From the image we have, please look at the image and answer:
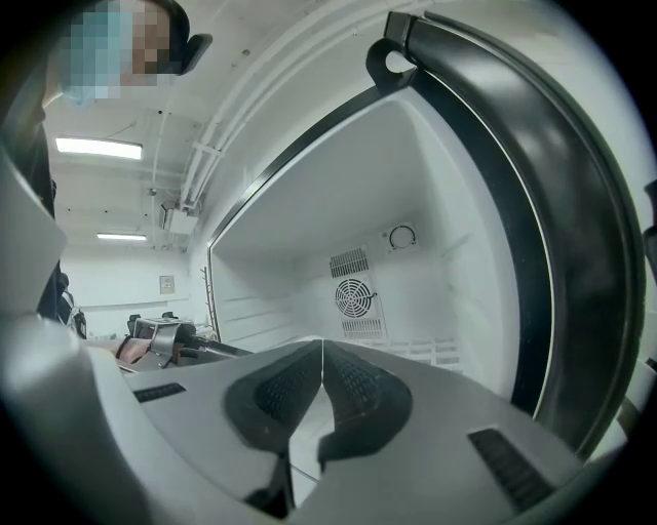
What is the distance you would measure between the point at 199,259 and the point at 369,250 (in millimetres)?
3476

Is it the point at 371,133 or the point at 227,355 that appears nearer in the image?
the point at 371,133

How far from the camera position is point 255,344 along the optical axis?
0.288 metres

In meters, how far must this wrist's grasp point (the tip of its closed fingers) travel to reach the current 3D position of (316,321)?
0.277

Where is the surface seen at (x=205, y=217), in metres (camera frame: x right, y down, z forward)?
(-2.230, -0.851, 2.405)

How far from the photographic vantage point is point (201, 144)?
1.123m

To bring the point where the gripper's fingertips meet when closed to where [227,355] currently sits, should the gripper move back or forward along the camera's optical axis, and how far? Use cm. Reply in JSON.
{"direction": "forward", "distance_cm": 5.6}

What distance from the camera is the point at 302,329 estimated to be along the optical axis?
1.287 feet

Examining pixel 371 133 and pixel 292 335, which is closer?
pixel 371 133

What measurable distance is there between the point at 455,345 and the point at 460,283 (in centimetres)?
11.6

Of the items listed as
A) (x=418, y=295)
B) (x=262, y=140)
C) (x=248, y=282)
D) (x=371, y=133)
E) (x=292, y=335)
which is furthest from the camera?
(x=262, y=140)

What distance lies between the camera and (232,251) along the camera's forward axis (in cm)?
28.8

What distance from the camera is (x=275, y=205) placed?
181 mm

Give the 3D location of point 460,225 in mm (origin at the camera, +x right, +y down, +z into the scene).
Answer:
(86, -25, 79)

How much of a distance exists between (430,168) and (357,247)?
21.6 cm

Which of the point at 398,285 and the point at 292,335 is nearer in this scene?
the point at 398,285

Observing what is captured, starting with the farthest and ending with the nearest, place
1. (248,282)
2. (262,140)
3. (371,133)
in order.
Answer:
(262,140), (248,282), (371,133)

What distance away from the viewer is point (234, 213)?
0.634ft

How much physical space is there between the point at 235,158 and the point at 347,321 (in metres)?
2.494

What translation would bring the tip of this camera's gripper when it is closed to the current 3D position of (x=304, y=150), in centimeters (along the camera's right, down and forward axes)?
(-1.2, -15.3, 1.1)

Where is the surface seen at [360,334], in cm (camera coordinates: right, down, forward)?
(7.3, 14.9, 30.0)

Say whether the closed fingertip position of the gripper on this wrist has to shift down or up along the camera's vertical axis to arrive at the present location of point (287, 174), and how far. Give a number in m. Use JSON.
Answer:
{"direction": "up", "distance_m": 0.139}

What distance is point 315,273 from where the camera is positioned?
0.372m

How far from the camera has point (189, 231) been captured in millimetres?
2644

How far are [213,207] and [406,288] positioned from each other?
296.8 centimetres

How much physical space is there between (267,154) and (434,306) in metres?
1.751

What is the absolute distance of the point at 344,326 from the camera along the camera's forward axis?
1.056 ft
